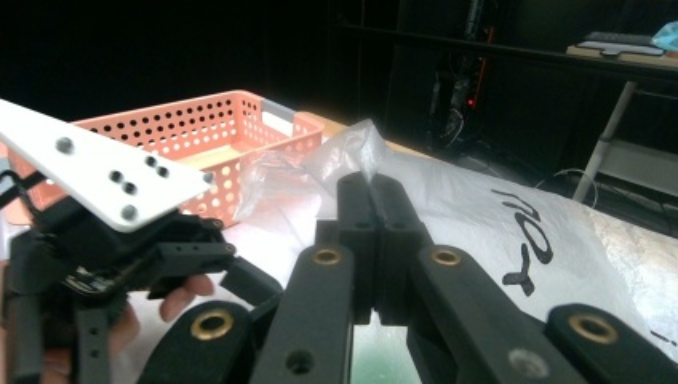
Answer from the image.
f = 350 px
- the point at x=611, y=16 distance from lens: 53 in
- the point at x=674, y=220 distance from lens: 55 in
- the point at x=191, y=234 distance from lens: 9 in
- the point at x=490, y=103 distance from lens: 73 in
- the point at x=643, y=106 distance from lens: 49 in
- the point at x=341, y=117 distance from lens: 63 in
